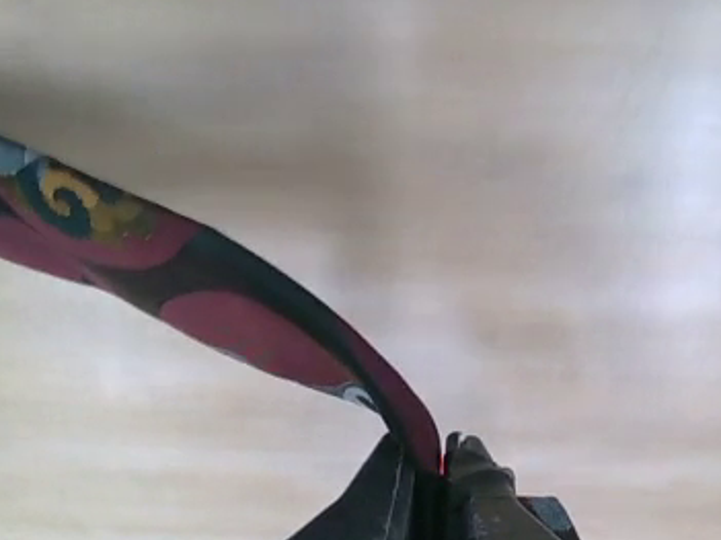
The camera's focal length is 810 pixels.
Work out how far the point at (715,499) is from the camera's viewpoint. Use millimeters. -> About 211 millimeters from the camera.
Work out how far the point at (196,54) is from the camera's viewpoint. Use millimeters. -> About 192 millimeters from the camera.
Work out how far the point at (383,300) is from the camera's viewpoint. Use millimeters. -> About 205 millimeters from the camera.
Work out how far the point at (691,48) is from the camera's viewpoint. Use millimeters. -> About 178 millimeters from the camera.
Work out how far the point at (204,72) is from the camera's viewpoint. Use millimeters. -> About 193 millimeters from the camera.
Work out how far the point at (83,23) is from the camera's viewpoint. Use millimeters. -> About 193 millimeters from the camera.
